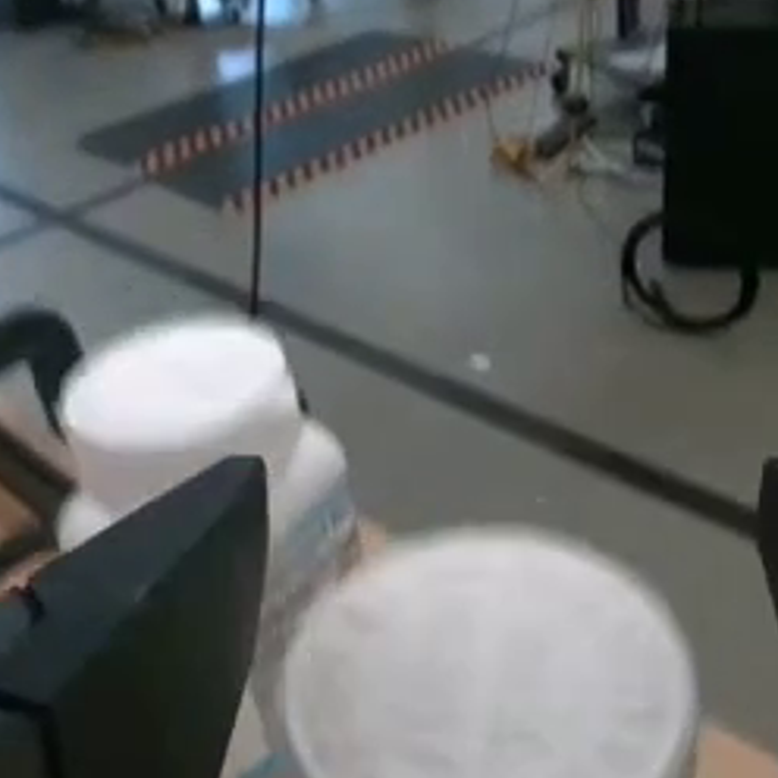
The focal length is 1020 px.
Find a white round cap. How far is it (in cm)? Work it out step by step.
Position in the image: (487, 672)
Endpoints: (283, 702), (694, 702)
Apparent size = 694 - 283 = 411 px
Physical size ~ 4.3 cm
Distance from the camera = focal length * physical size / apparent size = 1020 * 4.3 / 411 = 10.7 cm
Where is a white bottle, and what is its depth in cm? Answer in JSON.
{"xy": [180, 393], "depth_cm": 17.5}
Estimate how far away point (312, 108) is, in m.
3.637
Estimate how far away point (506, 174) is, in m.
2.984
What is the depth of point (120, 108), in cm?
382.5
